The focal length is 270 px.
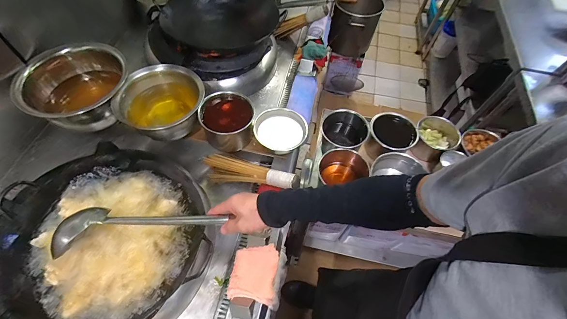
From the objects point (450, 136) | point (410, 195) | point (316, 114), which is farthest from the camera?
point (316, 114)

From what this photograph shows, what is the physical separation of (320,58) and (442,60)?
4.672ft

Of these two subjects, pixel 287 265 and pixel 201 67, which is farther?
pixel 287 265

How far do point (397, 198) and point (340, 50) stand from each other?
1.499 metres

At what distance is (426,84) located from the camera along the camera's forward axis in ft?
6.766

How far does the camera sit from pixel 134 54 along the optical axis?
115.9cm

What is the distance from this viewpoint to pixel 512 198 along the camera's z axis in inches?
9.55

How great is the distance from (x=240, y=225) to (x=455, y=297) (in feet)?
1.150

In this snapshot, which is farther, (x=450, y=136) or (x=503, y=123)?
(x=503, y=123)

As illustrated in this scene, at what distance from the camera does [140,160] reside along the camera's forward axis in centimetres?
77.1

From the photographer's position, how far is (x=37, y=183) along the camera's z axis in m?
0.694

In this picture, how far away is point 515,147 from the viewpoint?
10.55 inches

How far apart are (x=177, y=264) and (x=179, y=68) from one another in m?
0.596

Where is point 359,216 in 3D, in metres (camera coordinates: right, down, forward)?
(0.142, 0.106, 0.505)

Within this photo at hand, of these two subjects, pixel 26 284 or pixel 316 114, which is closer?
pixel 26 284

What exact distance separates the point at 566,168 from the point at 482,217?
0.296ft

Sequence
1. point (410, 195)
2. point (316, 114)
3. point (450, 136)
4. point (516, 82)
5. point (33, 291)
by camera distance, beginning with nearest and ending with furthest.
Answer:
point (410, 195) → point (33, 291) → point (450, 136) → point (516, 82) → point (316, 114)

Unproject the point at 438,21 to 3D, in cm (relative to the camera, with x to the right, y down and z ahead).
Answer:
(113.9, -101.5, 199.1)

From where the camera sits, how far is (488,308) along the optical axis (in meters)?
0.227

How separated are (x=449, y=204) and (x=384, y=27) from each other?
99.58 inches

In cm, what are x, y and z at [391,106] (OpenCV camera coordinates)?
(79.5, -39.0, 199.3)

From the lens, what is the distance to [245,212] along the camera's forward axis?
51.1 cm

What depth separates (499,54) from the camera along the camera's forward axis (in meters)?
1.307
